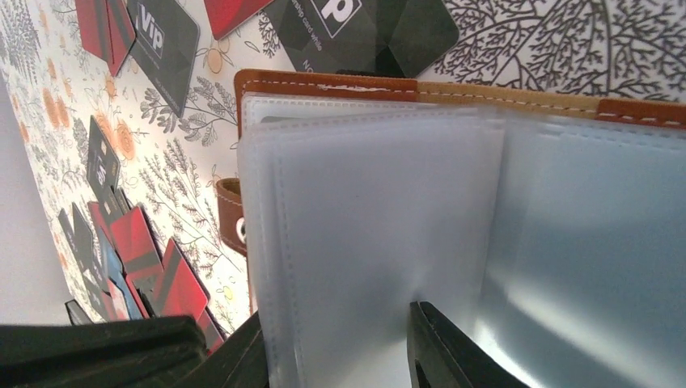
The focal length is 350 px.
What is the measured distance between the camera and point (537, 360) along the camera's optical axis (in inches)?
3.68

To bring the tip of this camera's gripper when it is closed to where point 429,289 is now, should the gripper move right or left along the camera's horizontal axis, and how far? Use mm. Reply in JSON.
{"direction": "right", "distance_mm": 21}

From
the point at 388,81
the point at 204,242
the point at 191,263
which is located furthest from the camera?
the point at 191,263

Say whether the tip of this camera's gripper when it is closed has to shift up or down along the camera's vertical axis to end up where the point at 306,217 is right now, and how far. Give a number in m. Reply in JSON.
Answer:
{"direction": "up", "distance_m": 0.030}

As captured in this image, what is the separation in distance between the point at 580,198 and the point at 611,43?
3.2 cm

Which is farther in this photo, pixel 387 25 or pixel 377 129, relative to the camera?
pixel 387 25

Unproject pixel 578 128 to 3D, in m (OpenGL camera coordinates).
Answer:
(0.050, 0.015, -0.074)

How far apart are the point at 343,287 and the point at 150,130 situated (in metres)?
0.195

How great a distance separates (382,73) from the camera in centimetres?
10.4

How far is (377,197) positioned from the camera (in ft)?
0.249

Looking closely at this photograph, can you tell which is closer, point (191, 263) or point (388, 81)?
point (388, 81)

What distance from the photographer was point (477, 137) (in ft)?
0.275

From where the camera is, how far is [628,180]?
7.0 cm

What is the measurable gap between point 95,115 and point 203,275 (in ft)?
0.543

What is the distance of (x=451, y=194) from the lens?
86 mm

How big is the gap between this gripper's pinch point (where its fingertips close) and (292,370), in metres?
0.022

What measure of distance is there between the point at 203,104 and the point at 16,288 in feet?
2.125

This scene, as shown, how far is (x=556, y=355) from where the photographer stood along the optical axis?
0.294 ft

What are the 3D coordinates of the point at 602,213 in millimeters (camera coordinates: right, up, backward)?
(56, -4, -75)

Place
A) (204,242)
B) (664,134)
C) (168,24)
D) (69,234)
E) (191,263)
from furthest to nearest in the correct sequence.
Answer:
(69,234), (191,263), (204,242), (168,24), (664,134)

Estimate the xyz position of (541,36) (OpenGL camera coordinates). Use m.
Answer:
(0.044, 0.036, -0.077)

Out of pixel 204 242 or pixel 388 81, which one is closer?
pixel 388 81

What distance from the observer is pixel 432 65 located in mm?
94

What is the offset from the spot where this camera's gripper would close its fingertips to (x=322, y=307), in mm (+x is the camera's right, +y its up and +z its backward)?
(-7, 9, 18)

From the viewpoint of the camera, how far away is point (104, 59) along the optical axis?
231 mm

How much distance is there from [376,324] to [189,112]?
5.93 inches

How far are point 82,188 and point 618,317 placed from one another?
0.443m
